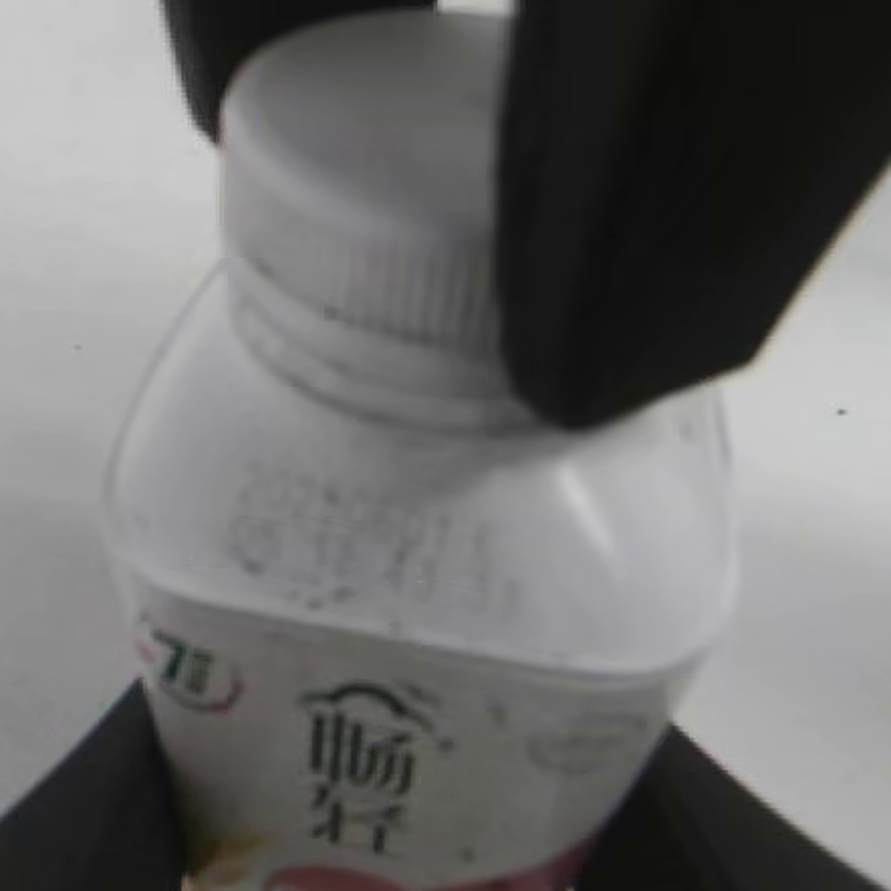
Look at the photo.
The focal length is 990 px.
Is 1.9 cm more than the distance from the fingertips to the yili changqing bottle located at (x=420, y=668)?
no
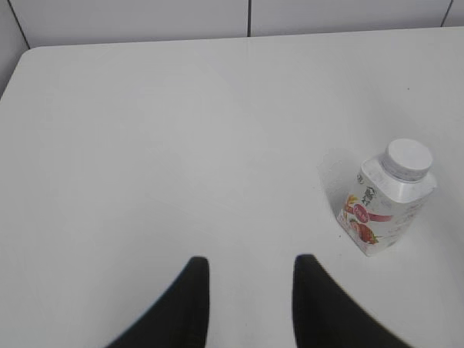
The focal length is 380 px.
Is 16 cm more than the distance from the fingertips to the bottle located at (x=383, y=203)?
no
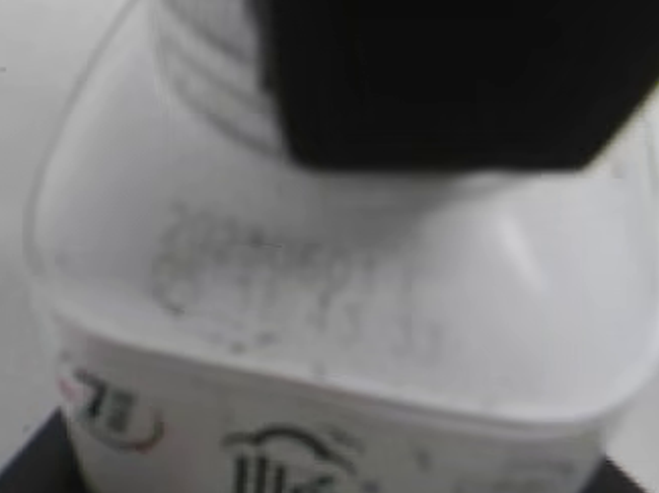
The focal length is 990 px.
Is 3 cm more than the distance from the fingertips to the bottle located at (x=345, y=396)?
no
